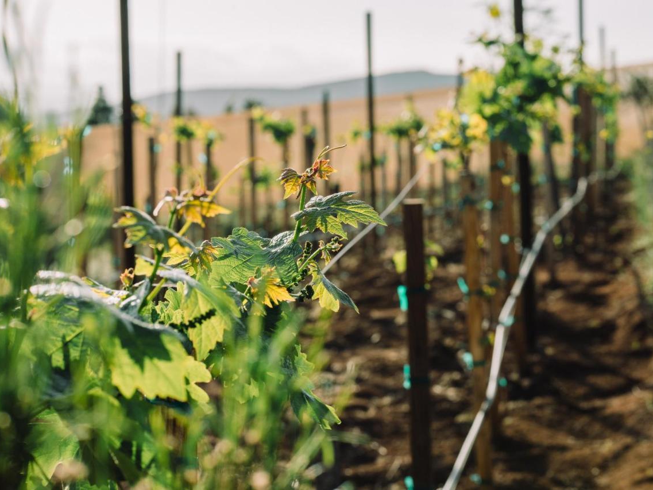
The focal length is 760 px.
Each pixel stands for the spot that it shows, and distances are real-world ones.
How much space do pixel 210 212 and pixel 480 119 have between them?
3.40 metres

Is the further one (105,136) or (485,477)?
(105,136)

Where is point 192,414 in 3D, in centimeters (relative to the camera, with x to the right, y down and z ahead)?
(-13, 16, 73)

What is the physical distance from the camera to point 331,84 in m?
69.1

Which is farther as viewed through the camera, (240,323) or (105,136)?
(105,136)

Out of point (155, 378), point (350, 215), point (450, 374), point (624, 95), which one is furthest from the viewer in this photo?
point (624, 95)

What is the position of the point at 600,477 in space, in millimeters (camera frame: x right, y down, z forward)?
(1370, 1163, 3778)

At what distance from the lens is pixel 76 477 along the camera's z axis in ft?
2.02

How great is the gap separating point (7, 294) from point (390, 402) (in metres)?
4.31

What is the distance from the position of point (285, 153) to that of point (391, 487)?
8.98 metres

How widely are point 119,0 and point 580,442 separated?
3279 mm

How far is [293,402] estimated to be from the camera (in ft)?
2.87

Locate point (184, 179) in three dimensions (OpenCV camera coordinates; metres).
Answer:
(-2.07, -0.95, 11.01)

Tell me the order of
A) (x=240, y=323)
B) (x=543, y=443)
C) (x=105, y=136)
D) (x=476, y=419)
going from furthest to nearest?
(x=105, y=136) > (x=543, y=443) > (x=476, y=419) > (x=240, y=323)

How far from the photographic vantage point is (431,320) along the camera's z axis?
6308 millimetres

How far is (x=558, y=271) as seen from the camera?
7700 millimetres

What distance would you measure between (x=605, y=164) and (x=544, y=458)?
9.88 meters

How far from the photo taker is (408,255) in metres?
2.49

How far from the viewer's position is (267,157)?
38.2 metres

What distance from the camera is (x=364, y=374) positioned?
5324mm

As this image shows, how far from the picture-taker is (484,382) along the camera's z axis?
12.2ft

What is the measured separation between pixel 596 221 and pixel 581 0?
3.85 meters

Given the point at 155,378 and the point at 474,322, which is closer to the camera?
the point at 155,378
